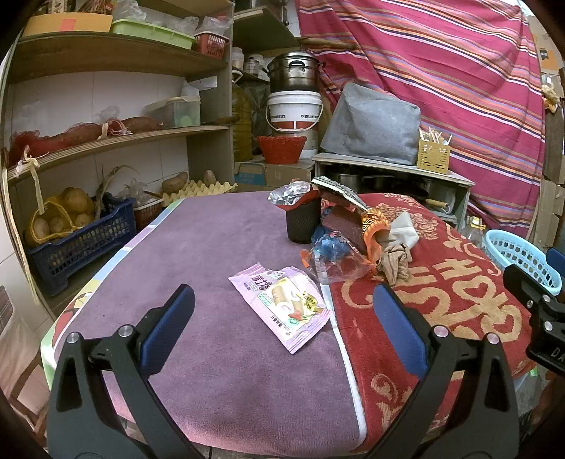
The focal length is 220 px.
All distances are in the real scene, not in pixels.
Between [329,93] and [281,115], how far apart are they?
38.5cm

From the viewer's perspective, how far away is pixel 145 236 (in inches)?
15.16

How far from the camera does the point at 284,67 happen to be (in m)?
0.899

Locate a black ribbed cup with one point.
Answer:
[302, 222]

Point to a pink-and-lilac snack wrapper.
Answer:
(283, 304)

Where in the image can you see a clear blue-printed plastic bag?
(332,254)

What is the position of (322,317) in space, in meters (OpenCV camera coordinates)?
(0.038, 0.088, 0.193)

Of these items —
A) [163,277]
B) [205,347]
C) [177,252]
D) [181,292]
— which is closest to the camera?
[181,292]

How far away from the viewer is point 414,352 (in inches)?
2.40

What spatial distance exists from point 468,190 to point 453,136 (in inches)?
16.83

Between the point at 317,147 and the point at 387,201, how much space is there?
2.269ft

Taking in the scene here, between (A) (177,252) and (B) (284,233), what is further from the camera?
(B) (284,233)

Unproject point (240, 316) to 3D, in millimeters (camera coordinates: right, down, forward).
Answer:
(-45, 98, 216)

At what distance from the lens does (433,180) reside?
2.865 ft

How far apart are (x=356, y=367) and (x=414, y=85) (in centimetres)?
132.0

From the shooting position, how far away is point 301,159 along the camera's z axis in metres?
1.052

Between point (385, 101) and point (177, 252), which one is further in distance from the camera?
point (385, 101)

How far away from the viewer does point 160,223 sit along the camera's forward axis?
1.442ft

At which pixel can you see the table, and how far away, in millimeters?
(212, 353), 170 millimeters

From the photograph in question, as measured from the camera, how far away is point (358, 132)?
91.2cm

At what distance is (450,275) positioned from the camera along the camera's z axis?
0.248 m
